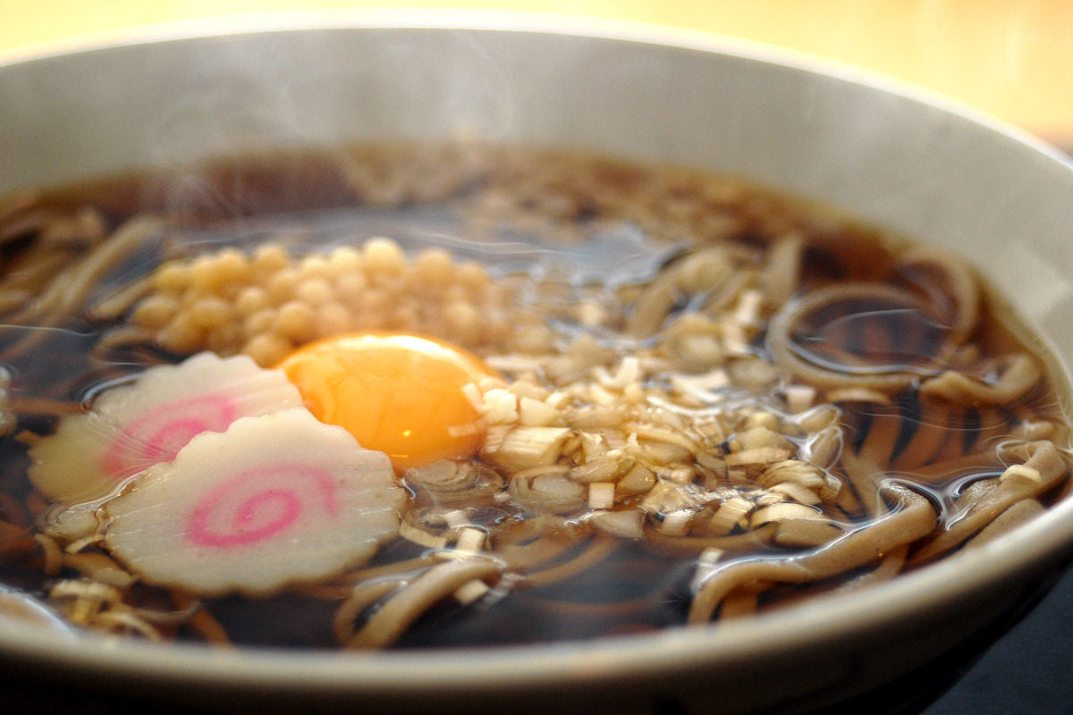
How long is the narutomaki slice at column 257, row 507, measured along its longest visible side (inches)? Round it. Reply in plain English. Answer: Roughly 2 inches at its longest.
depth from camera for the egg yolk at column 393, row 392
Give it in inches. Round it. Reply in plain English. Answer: It's about 9 inches away.
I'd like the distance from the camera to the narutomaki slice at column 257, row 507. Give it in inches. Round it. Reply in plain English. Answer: Roughly 8 inches from the viewpoint.
